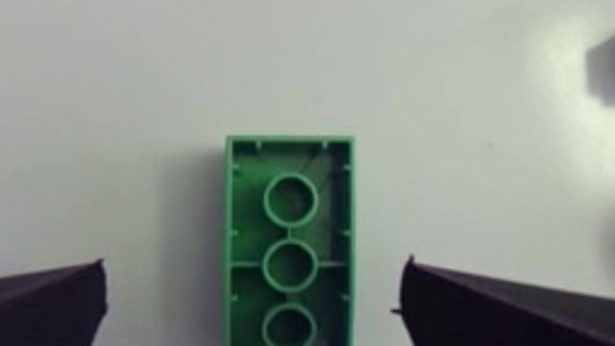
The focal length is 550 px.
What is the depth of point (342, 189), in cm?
13.4
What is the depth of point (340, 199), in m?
0.134
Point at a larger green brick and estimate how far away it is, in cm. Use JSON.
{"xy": [286, 173], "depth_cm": 13.0}
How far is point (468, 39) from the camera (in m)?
0.159
